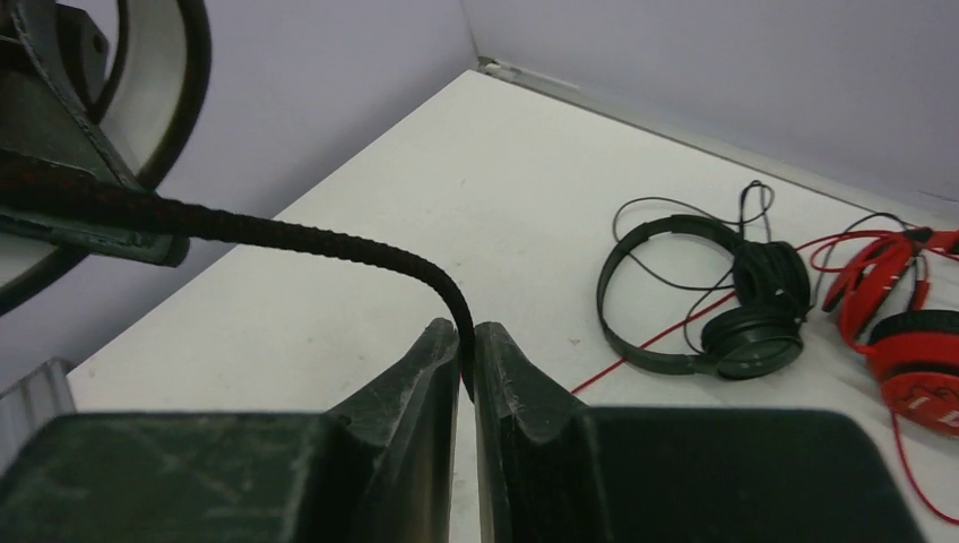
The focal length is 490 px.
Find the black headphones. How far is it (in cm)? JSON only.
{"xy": [750, 336], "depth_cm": 35.3}
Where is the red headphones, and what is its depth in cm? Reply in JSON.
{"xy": [910, 350], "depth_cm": 31.5}
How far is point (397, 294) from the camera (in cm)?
54.4
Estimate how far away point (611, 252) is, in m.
0.479
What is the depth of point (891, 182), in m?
0.462
